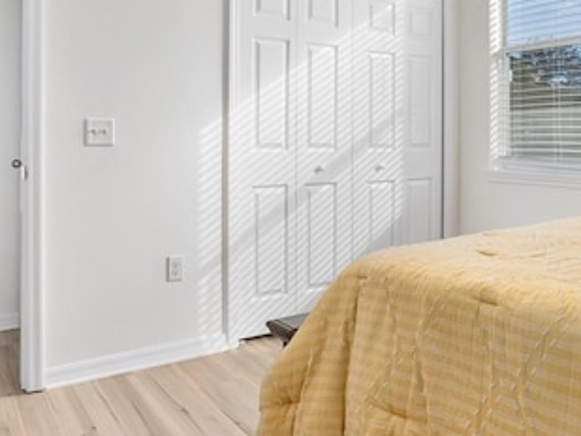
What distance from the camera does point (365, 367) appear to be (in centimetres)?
165

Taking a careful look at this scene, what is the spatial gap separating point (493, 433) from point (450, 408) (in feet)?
0.40

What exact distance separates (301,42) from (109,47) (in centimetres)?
97

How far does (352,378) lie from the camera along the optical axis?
66.2 inches

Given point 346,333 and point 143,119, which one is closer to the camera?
point 346,333

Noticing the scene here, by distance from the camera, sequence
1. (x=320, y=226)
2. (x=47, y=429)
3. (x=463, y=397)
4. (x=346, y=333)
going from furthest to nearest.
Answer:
1. (x=320, y=226)
2. (x=47, y=429)
3. (x=346, y=333)
4. (x=463, y=397)

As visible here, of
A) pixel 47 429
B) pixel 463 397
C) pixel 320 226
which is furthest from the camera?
pixel 320 226

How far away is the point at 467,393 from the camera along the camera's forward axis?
4.62 ft

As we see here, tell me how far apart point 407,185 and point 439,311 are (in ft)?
7.46

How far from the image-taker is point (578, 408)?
118 centimetres

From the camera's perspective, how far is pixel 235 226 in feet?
10.1

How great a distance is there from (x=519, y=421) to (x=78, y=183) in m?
2.05

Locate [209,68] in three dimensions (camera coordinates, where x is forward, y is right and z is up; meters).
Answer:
(2.93, -0.38, 0.71)

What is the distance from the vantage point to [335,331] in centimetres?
175

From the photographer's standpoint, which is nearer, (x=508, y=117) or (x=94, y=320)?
(x=94, y=320)

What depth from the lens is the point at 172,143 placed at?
288 centimetres

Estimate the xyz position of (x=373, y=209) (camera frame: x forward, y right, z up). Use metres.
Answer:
(3.57, 0.48, 0.05)

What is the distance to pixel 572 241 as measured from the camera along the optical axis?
76.7 inches

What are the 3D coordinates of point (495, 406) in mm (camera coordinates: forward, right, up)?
(1347, 445, -404)

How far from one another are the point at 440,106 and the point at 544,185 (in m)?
0.84

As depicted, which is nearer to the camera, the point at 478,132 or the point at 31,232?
the point at 31,232

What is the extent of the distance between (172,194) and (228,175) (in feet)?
0.93

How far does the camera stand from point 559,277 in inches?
56.5
